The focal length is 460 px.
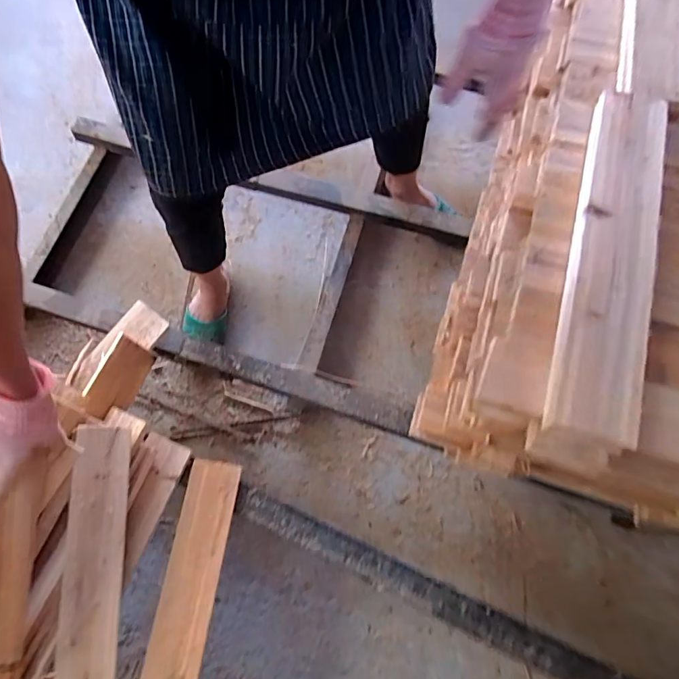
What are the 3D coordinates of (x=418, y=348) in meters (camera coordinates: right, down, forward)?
(0.157, 0.020, 1.047)

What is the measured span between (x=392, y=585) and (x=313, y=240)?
29.35 inches

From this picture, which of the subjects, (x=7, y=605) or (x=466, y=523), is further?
(x=466, y=523)

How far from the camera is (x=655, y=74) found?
0.717 meters

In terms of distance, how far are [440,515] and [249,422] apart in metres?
0.415

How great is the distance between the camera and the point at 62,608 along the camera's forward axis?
1.927 feet

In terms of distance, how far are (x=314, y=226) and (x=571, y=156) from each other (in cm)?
57.7

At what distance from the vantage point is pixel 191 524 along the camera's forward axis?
69.5 centimetres

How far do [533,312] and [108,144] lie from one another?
1031mm

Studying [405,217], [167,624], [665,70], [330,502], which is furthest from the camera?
[405,217]

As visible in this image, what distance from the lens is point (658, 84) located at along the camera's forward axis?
709 millimetres

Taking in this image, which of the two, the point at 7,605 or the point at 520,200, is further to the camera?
the point at 520,200

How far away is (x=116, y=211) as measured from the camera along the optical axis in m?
1.069

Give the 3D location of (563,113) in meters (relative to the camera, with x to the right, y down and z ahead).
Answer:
(0.307, -0.324, 0.723)

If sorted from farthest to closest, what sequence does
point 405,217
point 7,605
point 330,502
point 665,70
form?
point 405,217 → point 330,502 → point 665,70 → point 7,605

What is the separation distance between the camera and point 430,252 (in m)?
1.144

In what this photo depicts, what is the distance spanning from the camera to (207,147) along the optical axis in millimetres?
590

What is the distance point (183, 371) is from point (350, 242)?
0.479m

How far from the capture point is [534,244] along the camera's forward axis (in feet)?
2.106

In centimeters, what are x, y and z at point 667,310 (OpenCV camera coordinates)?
(41.4, -3.8, 68.4)

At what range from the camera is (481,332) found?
2.296 ft

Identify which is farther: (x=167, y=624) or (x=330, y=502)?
(x=330, y=502)

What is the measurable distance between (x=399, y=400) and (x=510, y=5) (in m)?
0.686
